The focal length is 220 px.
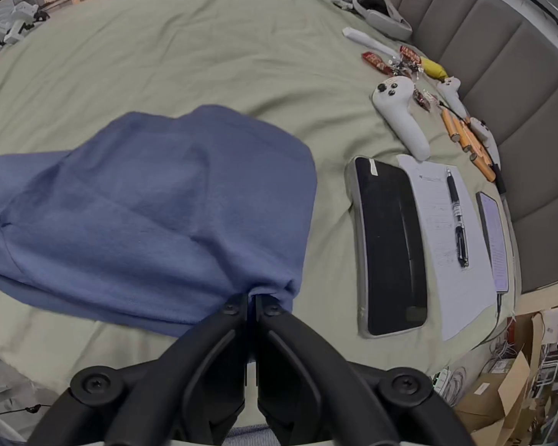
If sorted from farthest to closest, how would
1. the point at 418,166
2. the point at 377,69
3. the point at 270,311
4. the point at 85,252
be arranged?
the point at 377,69 > the point at 418,166 > the point at 85,252 > the point at 270,311

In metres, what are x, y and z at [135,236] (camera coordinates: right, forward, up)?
(-0.096, 0.126, -0.011)

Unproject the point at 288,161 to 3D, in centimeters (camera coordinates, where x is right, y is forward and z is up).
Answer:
(0.8, 17.6, 5.0)

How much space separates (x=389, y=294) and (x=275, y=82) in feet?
0.826

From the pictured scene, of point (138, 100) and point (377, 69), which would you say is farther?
point (377, 69)

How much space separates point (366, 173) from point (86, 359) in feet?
0.934

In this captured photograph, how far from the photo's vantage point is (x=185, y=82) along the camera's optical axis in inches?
7.65

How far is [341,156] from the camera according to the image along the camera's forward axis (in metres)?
0.206

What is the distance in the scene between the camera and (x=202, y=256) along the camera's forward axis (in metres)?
0.132

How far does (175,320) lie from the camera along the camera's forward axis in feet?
0.408

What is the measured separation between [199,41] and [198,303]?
1.118 feet

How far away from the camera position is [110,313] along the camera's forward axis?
0.114 metres

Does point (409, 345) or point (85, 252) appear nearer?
point (85, 252)

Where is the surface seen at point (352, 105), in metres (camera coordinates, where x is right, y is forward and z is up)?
(0.098, 0.244, 0.146)

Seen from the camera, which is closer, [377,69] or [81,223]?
[81,223]

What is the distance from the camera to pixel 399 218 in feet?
0.619

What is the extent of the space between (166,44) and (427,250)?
1.405 ft

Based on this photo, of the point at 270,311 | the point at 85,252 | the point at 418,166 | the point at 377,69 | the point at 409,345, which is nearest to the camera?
the point at 270,311

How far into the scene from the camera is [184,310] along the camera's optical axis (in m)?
0.128

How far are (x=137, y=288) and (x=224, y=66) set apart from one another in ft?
0.858

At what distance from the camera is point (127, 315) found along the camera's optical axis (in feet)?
0.385

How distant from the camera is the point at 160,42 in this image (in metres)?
0.216
